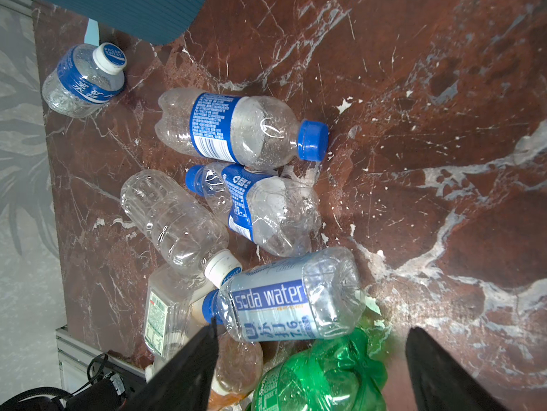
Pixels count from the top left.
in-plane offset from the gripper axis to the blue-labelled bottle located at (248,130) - left 4.5 cm; up 5.0 cm
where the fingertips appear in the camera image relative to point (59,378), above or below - above
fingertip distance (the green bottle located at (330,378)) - 9.7 cm
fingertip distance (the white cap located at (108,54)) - 40.7 cm
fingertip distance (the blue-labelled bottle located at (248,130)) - 14.6 cm
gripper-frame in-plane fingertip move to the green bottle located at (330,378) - right 1.7 cm; down 8.9 cm
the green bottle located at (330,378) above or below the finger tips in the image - below
